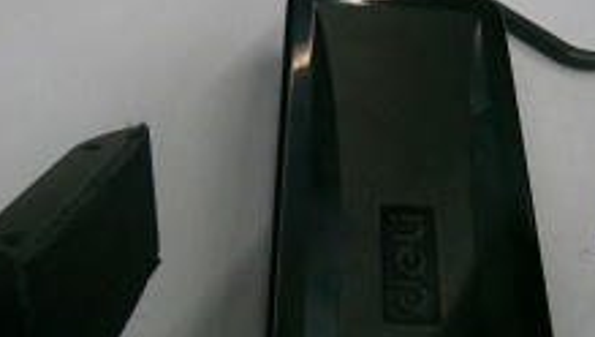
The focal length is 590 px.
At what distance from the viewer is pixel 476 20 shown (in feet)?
0.371

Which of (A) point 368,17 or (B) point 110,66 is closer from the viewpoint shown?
(A) point 368,17

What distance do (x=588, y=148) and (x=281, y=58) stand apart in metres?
0.084

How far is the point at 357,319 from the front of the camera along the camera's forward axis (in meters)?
0.089

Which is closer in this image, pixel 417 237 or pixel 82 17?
pixel 417 237

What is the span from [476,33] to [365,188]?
0.040 metres

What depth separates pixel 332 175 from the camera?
9.7 cm

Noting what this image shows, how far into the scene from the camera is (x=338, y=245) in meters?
0.093

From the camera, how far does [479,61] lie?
10.7cm

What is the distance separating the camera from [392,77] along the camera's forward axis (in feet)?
0.340

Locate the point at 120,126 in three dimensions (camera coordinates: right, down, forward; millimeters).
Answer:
(-43, -11, 148)

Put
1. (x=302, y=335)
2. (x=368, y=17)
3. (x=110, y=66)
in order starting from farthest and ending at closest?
1. (x=110, y=66)
2. (x=368, y=17)
3. (x=302, y=335)

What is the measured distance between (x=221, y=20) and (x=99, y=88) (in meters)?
0.037

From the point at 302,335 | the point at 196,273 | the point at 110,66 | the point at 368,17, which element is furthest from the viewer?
the point at 110,66

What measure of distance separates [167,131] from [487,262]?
0.086m

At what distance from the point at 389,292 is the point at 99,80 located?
99 mm

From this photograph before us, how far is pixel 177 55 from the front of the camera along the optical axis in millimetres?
156

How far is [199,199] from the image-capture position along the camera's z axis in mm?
141

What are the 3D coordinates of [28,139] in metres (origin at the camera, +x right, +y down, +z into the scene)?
(-0.065, -0.007, 0.146)

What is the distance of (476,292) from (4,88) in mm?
124

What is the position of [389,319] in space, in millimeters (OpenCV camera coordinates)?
(14, 22, 89)

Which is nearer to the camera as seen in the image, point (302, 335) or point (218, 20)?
point (302, 335)

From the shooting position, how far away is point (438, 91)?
10.3cm
